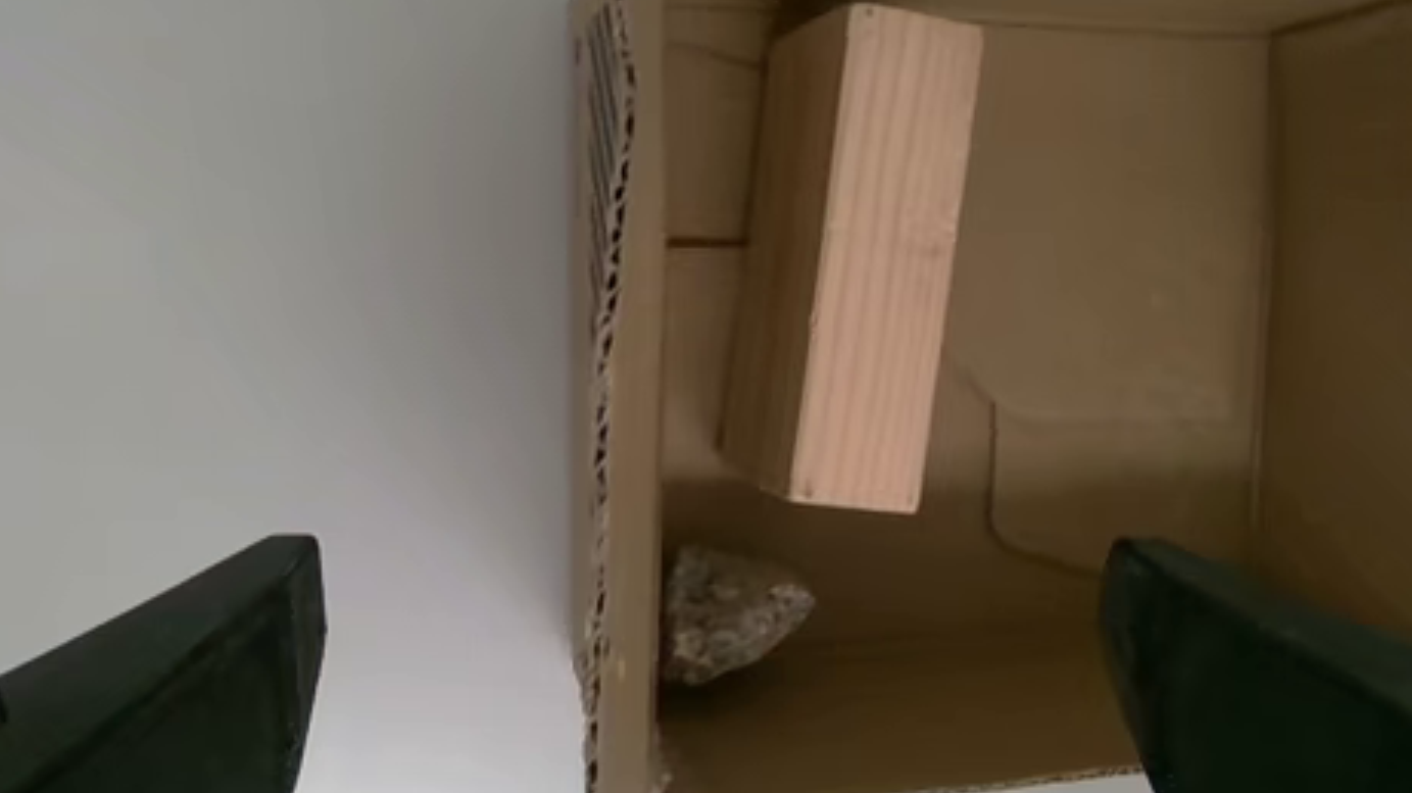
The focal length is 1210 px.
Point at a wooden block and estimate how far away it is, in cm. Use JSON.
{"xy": [868, 90], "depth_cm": 29.4}
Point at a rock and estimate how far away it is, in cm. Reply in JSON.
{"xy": [733, 607], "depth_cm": 31.7}
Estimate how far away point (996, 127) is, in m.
0.372
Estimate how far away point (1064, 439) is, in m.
0.386
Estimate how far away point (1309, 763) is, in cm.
7.9
